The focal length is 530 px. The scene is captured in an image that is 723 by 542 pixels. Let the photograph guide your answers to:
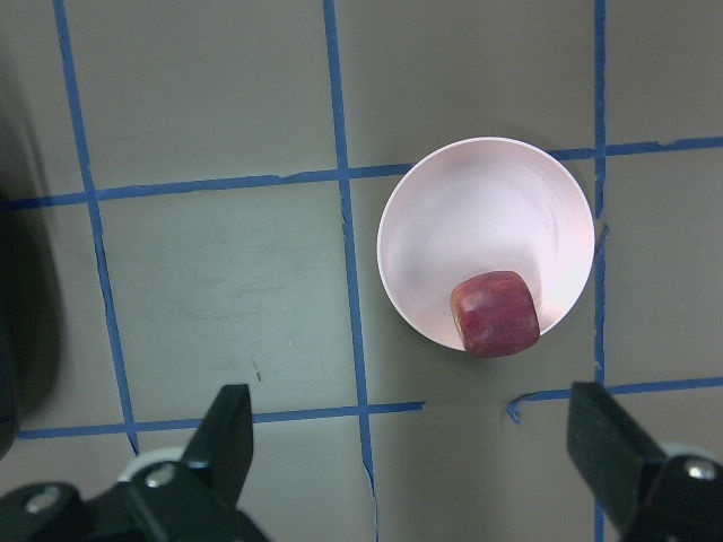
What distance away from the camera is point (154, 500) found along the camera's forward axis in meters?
0.092

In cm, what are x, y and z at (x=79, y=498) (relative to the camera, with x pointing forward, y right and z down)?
(10.0, -5.5, 4.4)

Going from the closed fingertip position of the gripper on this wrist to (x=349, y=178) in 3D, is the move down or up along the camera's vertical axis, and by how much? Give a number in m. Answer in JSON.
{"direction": "up", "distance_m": 0.123}

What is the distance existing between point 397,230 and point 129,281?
0.861 feet

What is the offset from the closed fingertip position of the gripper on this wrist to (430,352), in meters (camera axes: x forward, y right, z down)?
(0.364, 0.048, 0.044)

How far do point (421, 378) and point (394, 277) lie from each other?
11.2cm

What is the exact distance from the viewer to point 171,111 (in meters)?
0.482

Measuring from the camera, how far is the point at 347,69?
18.72 inches

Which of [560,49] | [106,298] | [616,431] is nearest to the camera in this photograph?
[616,431]

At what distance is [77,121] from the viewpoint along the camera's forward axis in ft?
1.584

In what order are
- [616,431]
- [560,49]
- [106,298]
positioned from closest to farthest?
[616,431]
[560,49]
[106,298]

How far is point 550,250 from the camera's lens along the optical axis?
500 millimetres

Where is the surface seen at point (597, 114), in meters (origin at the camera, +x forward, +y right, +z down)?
(0.483, 0.207, -0.142)

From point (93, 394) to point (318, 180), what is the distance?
0.313 m

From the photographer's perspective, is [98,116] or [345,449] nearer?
[98,116]

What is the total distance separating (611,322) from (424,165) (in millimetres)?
243

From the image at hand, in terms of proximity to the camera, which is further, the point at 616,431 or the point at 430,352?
the point at 430,352

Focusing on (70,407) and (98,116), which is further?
(70,407)

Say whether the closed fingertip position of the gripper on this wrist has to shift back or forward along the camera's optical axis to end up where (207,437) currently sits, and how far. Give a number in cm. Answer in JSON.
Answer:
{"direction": "back", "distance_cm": 4.2}

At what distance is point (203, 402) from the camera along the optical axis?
53.2 cm

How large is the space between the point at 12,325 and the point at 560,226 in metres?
0.538

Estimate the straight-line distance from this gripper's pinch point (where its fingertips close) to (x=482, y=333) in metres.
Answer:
0.295

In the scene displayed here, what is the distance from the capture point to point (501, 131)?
1.593 feet

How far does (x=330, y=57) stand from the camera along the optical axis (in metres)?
0.474

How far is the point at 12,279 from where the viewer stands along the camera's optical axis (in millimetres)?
509

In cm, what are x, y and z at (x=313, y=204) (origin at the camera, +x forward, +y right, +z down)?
(49.7, -5.4, -6.1)

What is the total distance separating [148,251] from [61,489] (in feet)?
1.438
